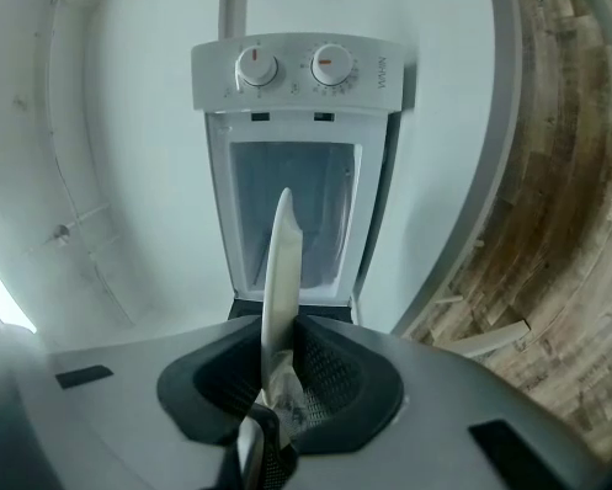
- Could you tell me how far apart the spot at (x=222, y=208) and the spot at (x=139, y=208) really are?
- Approximately 193 cm
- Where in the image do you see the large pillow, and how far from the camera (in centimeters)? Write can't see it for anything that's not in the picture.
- can't see it
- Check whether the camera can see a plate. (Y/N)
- Y
